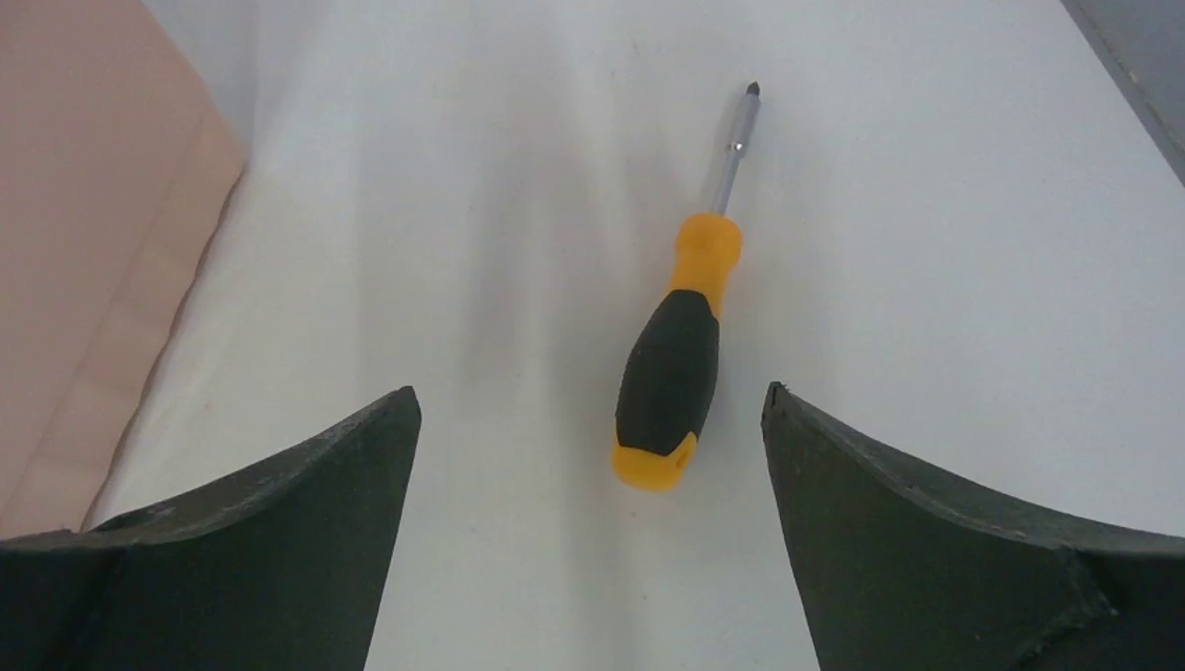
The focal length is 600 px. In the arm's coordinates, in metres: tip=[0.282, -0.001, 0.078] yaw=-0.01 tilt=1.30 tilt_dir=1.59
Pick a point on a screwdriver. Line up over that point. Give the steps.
Screwdriver: at (668, 380)
Going straight down, the gripper lands at: (609, 447)
Error right in the image: about 0.020 m
Error up in the image: about 0.020 m
Image right, in the arm's axes = (cos(yaw), sin(yaw)) = (cos(-0.01), sin(-0.01)) = (1.000, -0.010)
Image up, in the arm's axes = (-sin(yaw), cos(yaw)) = (0.010, 1.000)
Move = error right * image right + error up * image up = 0.020 * (1.000, -0.010) + 0.020 * (0.010, 1.000) = (0.020, 0.020) m
New position = tip + move = (0.282, -0.001) + (0.020, 0.020) = (0.302, 0.019) m
Length of the move = sqrt(0.020^2 + 0.020^2) = 0.028 m
Already lined up (within 0.02 m)? 0.028 >= 0.02, so no
